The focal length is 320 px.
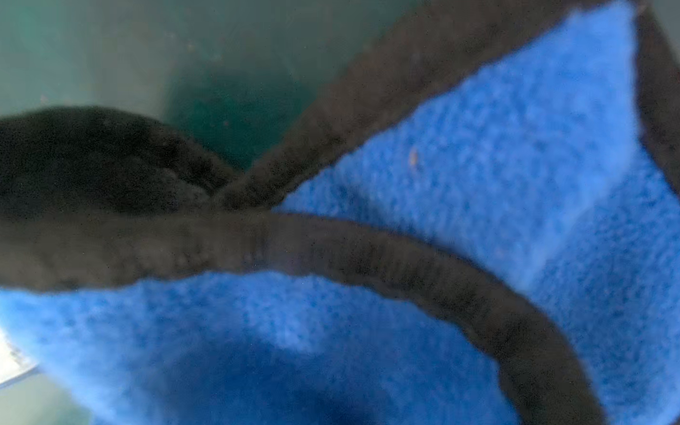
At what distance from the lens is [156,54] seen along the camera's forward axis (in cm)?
7.8

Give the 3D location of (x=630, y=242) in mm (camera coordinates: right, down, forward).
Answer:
(64, 6, 65)

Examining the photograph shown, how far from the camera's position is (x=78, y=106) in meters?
0.089

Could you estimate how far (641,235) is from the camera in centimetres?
6.4

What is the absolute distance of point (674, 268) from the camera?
6.4 cm

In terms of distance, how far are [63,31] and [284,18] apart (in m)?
0.055

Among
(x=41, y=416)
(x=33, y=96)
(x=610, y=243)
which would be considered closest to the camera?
(x=610, y=243)

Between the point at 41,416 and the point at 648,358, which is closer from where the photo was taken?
the point at 648,358

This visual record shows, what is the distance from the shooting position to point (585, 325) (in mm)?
73

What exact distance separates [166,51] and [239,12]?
0.070ft

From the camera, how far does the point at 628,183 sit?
0.206 feet

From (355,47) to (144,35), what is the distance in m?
0.048

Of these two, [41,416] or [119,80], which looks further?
[41,416]

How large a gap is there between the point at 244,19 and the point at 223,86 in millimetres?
15

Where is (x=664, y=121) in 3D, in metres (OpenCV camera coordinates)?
(0.064, -0.017, 0.059)

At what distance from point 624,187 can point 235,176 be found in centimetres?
9.1

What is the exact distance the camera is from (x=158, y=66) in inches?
3.13

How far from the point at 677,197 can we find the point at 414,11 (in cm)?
6.4

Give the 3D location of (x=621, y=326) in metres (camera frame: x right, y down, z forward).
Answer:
(0.067, 0.025, 0.071)

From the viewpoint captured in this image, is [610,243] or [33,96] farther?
[33,96]

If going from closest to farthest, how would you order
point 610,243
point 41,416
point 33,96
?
point 610,243, point 33,96, point 41,416

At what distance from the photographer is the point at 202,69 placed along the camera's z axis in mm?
77

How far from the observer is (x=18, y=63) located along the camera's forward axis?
0.292 ft
